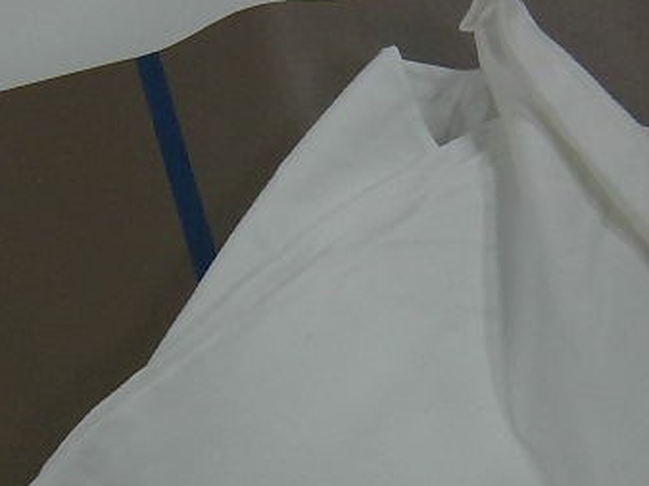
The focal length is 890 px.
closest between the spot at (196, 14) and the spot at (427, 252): The spot at (427, 252).
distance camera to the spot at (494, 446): 12.1 inches.
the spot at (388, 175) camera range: 14.1 inches.
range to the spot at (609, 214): 13.7 inches.
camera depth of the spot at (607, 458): 12.0 inches.
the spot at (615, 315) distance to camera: 13.0 inches.
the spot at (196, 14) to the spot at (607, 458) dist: 13.5 inches.
